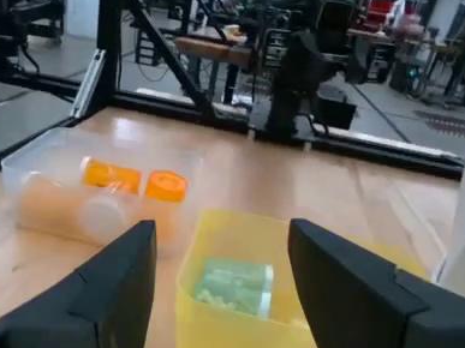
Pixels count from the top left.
Prompt: Test item: indicate whether the green bottle at x=231, y=287 is located left or right of the gripper.
A. left
B. right
Response: B

Prompt: After a 10 centimetres push forward along its pointing axis, is the end effector still shy of the green bottle at x=231, y=287?
A. Yes
B. No
Response: A

Prompt: Which vertical way does the arm shift, in its camera's picture, to aim straight at the green bottle at x=231, y=287?
A. down
B. up
Response: A

